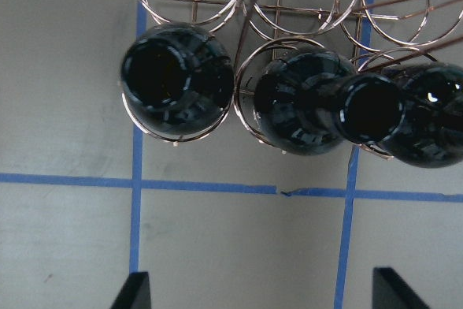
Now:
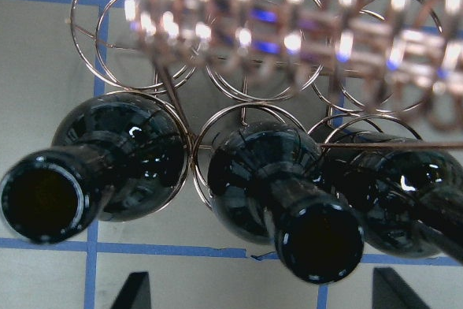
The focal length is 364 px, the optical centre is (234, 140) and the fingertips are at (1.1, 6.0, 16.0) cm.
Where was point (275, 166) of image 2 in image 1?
[318, 77]
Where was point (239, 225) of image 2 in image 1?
[286, 137]
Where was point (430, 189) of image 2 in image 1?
[452, 98]
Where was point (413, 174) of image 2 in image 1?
[439, 90]
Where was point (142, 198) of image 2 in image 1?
[197, 114]
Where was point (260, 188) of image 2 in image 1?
[307, 96]
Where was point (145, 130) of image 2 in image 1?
[202, 53]
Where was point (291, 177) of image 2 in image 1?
[335, 79]
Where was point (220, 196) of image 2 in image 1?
[268, 114]
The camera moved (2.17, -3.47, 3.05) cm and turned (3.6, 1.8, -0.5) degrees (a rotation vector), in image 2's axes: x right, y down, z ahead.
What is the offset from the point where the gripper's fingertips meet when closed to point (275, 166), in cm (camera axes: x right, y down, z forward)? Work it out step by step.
Match in image 1: (318, 77)
Lens distortion: small
With the camera's turn undone = (318, 77) rotated by (-3.6, -1.8, 0.5) degrees = (306, 101)
Shift in y = 101 - 166 = -65 px
Pixels from centre = 101 - 140 = -39 px
Depth = (focal length × move down - pixels from centre × move ahead) / shift = (364 × (-3.47) - (-39) × 3.05) / (-65) = (-1263.08 - (-118.95)) / (-65) = -1144.13 / (-65) = 17.6 cm
Right of the camera = (x - centre x) × depth / focal length = (275 - 234) × 17.6 / 364 = 2.0 cm
Down from the camera = (y - centre y) × depth / focal length = (166 - 140) × 17.6 / 364 = 1.3 cm
Offset = (right, down, depth) - fingertips = (2.0, 1.3, 17.6) - (1.1, 6.0, 16.0) = (0.9, -4.7, 1.6) cm
Is that point where the fingertips would close? no
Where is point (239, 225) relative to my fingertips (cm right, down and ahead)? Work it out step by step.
Match in image 1: (286, 137)
Lens distortion: small
With the camera's turn undone = (286, 137) rotated by (-3.6, -1.8, 0.5) degrees = (274, 160)
Shift in y = 160 - 225 = -65 px
Pixels from centre = 160 - 140 = 20 px
Depth = (focal length × move down - pixels from centre × move ahead) / shift = (364 × (-3.47) - 20 × 3.05) / (-65) = (-1263.08 - 61) / (-65) = -1324.08 / (-65) = 20.4 cm
Right of the camera = (x - centre x) × depth / focal length = (239 - 234) × 20.4 / 364 = 0.3 cm
Down from the camera = (y - centre y) × depth / focal length = (225 - 140) × 20.4 / 364 = 4.8 cm
Offset = (right, down, depth) - fingertips = (0.3, 4.8, 20.4) - (1.1, 6.0, 16.0) = (-0.8, -1.2, 4.4) cm
Is that point where the fingertips would close? no
